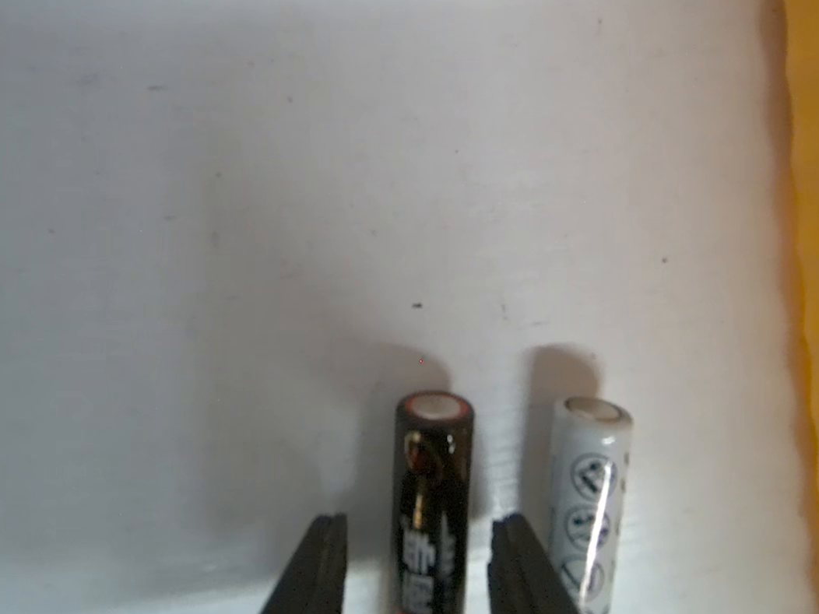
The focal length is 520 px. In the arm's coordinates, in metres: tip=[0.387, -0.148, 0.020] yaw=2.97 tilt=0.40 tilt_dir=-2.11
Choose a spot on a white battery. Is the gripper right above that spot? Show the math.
White battery: at (593, 426)
Where the gripper would land: (423, 536)
Gap right in the image ≈ 0.029 m
Gap up in the image ≈ 0.021 m
Image right, in the arm's axes = (cos(yaw), sin(yaw)) = (cos(2.97), sin(2.97)) = (-0.985, 0.171)
Image up, in the arm's axes = (-sin(yaw), cos(yaw)) = (-0.171, -0.985)
Move = gap right × image right + gap up × image up = 0.029 × (-0.985, 0.171) + 0.021 × (-0.171, -0.985) = (-0.032, -0.016) m
Goal = tip + move = (0.387, -0.148) + (-0.032, -0.016) = (0.355, -0.164) m
Length of the move = √((-0.032)² + (-0.016)²) = 0.036 m
Lined up (within 0.02 m)? 0.036 ≥ 0.02, so no
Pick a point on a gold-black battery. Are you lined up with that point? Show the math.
Gold-black battery: at (432, 419)
Where the gripper would land: (423, 536)
Gap right in the image ≈ 0.001 m
Gap up in the image ≈ 0.024 m
Image right, in the arm's axes = (cos(yaw), sin(yaw)) = (cos(2.97), sin(2.97)) = (-0.985, 0.171)
Image up, in the arm's axes = (-sin(yaw), cos(yaw)) = (-0.171, -0.985)
Move = gap right × image right + gap up × image up = 0.001 × (-0.985, 0.171) + 0.024 × (-0.171, -0.985) = (-0.005, -0.023) m
Goal = tip + move = (0.387, -0.148) + (-0.005, -0.023) = (0.382, -0.171) m
Length of the move = √((-0.005)² + (-0.023)²) = 0.024 m
Lined up (within 0.02 m)? 0.024 ≥ 0.02, so no
